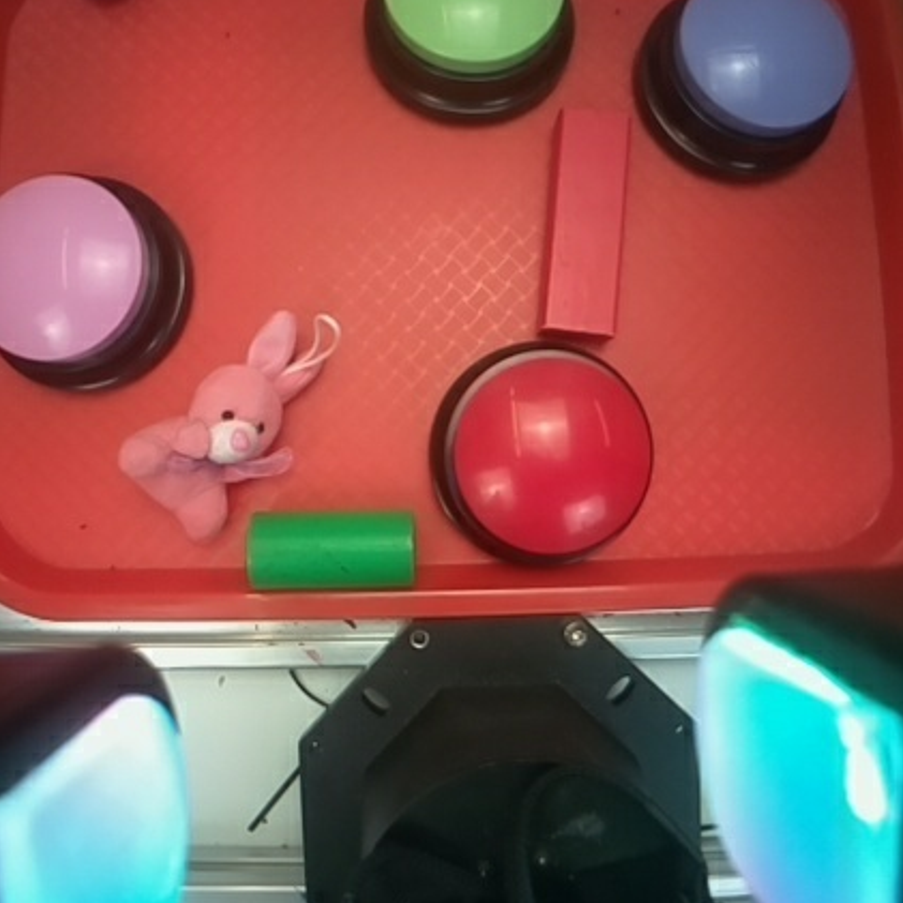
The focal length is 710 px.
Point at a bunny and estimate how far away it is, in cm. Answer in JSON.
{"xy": [185, 460], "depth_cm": 25.1}
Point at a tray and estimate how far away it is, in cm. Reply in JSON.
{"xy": [781, 346], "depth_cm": 28.9}
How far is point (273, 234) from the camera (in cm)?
28.7
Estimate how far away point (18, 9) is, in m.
0.29
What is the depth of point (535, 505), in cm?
25.8
